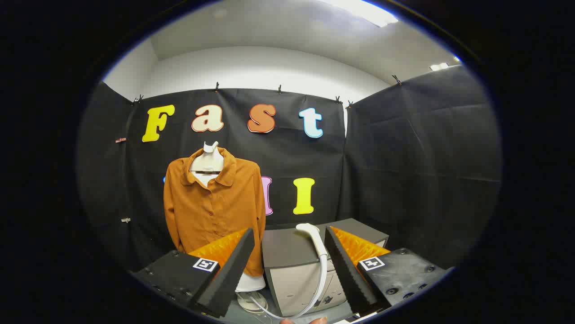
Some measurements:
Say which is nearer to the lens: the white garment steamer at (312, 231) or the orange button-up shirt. orange button-up shirt
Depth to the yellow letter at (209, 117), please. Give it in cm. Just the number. 84.2
